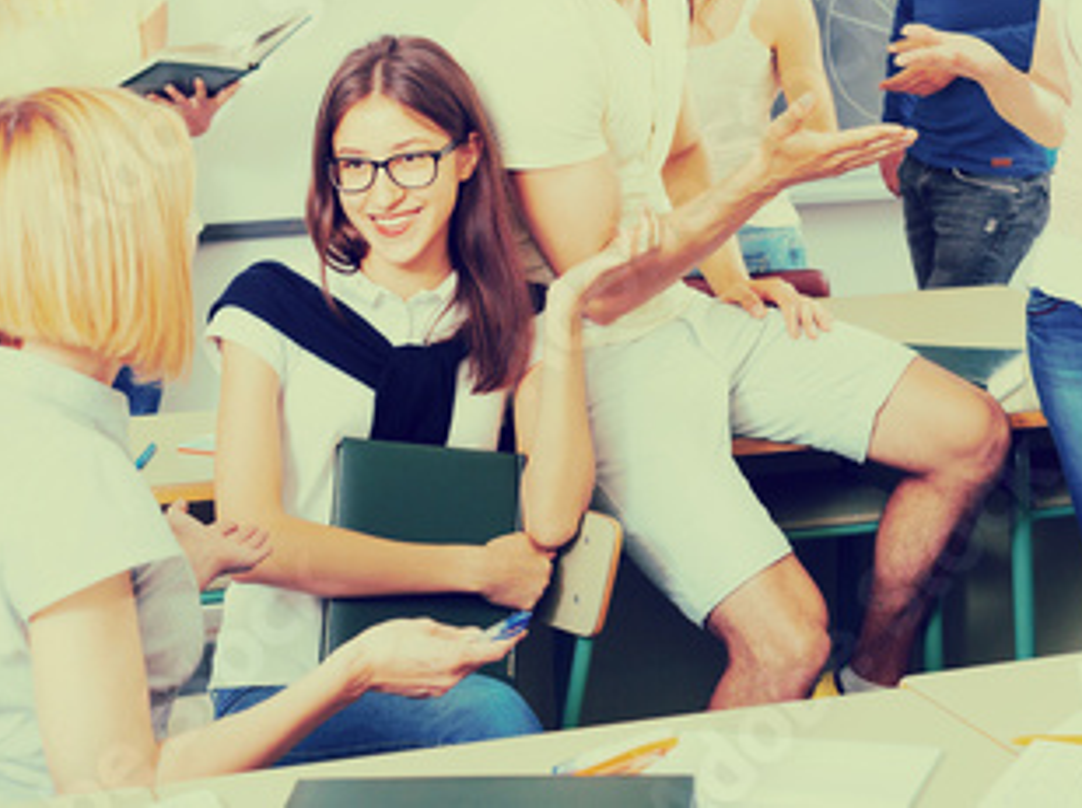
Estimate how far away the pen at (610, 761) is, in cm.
155.7
